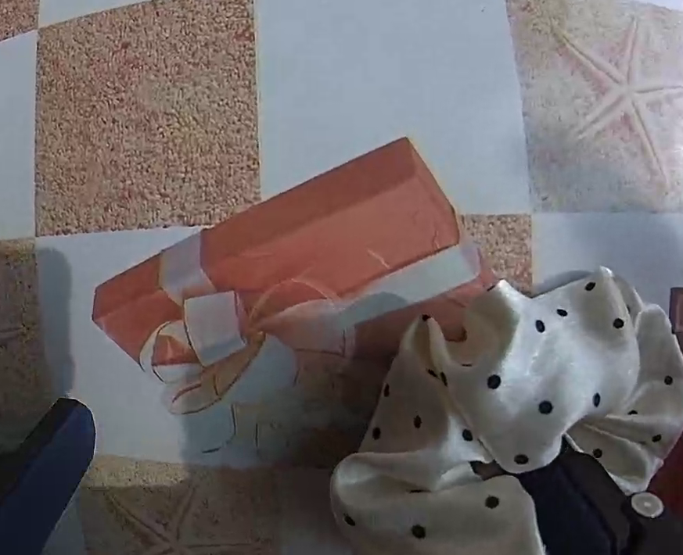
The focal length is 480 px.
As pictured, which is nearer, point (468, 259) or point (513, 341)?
point (513, 341)

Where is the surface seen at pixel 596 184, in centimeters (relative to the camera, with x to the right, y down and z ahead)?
(6.6, -2.3, 10.9)

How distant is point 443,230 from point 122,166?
8.2 centimetres

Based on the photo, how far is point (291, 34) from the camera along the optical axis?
107 millimetres

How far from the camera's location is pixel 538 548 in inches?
2.92

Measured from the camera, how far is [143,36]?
0.352 feet

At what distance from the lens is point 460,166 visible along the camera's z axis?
0.110m

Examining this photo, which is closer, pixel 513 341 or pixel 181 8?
pixel 513 341

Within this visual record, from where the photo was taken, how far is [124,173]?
11.2cm

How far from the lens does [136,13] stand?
4.18 inches

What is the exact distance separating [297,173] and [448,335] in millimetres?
52

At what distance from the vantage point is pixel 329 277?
11.3 cm

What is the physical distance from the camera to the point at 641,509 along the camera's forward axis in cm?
6.8

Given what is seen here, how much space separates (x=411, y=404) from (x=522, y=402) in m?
0.023

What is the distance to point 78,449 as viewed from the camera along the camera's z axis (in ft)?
0.313

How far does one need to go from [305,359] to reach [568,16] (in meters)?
0.114

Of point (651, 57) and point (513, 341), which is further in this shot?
point (651, 57)

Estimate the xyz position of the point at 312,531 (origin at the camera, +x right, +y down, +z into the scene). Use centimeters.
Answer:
(-0.7, 7.0, 12.0)

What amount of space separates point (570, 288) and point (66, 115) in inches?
5.45

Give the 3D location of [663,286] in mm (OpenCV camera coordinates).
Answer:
(89, 3, 111)

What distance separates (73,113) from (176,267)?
5.3 centimetres
